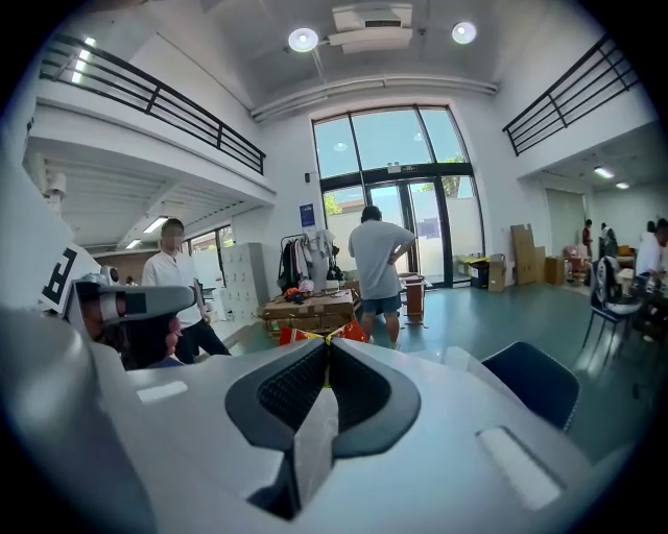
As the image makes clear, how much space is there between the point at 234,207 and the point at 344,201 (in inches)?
106.32

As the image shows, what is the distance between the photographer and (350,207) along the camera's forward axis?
10.663ft

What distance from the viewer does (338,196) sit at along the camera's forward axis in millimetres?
3269

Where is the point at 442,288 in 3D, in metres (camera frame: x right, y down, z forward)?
(2.364, 0.551, 2.959)

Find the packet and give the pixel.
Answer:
[351,333]

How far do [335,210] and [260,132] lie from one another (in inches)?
114.51

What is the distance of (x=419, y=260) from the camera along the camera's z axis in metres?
3.04

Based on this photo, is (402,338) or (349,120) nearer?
(402,338)

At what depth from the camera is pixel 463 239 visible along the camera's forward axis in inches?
107.93

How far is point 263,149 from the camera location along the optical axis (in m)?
3.20

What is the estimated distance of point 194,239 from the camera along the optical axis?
421.6 cm

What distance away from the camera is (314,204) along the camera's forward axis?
3104mm

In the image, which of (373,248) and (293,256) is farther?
(293,256)

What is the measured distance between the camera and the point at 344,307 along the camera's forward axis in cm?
192.6

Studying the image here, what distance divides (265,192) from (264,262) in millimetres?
1537

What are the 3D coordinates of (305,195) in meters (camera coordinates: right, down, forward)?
(-0.546, -1.403, 3.130)

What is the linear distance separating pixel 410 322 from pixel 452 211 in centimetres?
250.4

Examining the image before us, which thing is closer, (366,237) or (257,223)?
(366,237)
